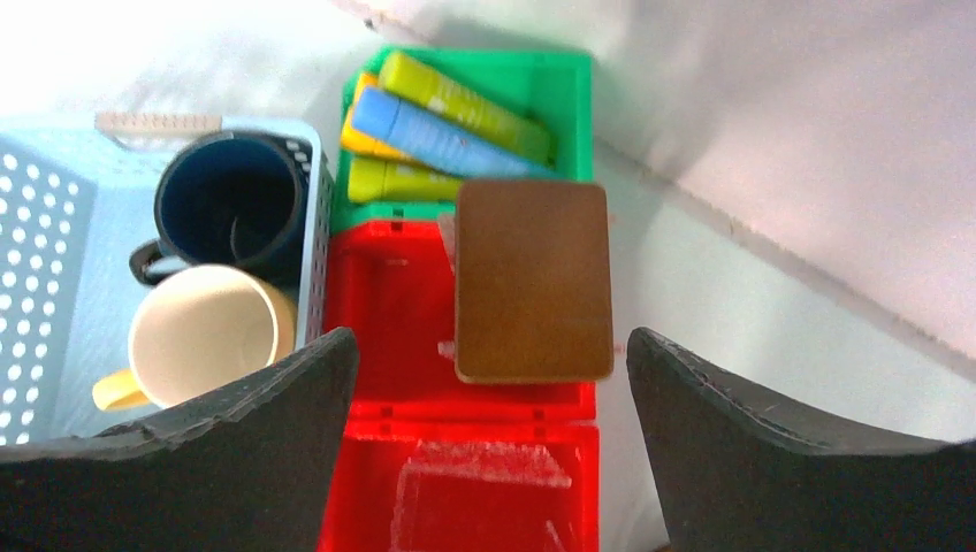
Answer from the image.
the brown block width (real) ... 5.7 centimetres
measured distance the cream mug at pixel 212,330 to the brown block at pixel 533,330 ... 21.5 centimetres
more distant of the light blue basket / the brown block ... the light blue basket
